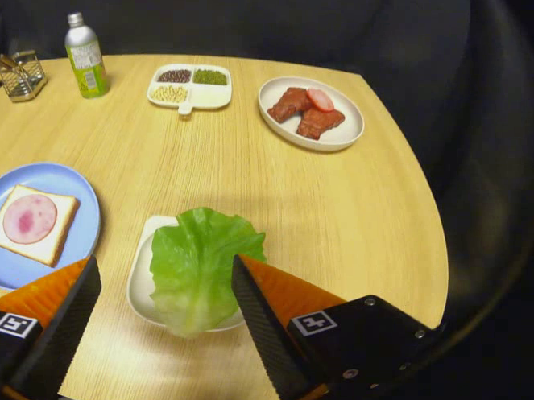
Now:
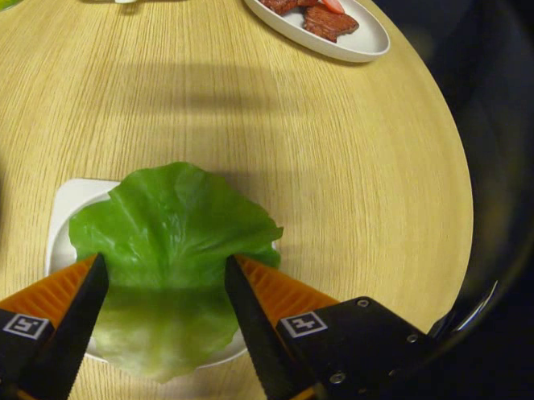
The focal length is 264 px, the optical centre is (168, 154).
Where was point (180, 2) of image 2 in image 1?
[218, 113]
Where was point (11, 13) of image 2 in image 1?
[100, 103]
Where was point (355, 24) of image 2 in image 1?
[341, 118]
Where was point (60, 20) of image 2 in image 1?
[139, 118]
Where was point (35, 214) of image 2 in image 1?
[127, 235]
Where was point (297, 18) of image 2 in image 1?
[296, 120]
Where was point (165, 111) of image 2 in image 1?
[207, 185]
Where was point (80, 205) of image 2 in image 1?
[156, 229]
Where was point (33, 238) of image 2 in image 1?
[125, 248]
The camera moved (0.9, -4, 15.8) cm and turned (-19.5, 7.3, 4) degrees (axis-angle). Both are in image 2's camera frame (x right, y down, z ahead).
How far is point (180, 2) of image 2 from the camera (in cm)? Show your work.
Match in image 1: (218, 113)
Lens distortion: too large to triangulate
Depth ~ 26.3 cm
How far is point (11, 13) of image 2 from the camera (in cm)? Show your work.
Match in image 1: (100, 103)
Lens distortion: too large to triangulate
Depth ~ 27.6 cm
